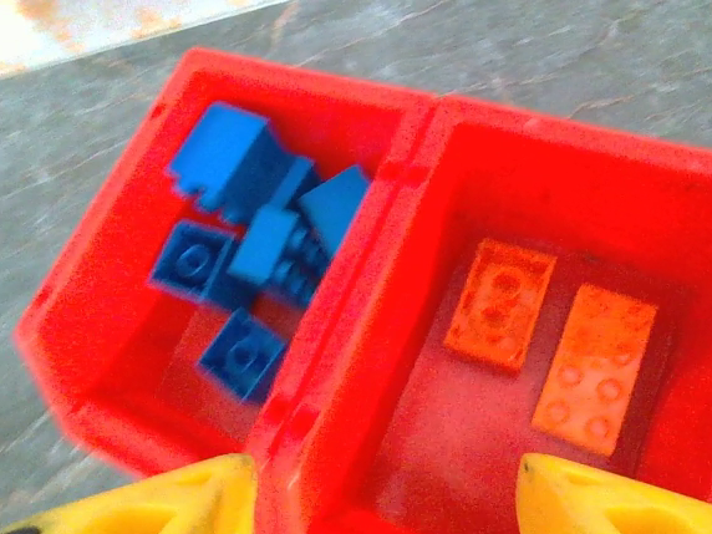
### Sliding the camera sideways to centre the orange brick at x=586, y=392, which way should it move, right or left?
right

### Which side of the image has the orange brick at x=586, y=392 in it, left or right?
right

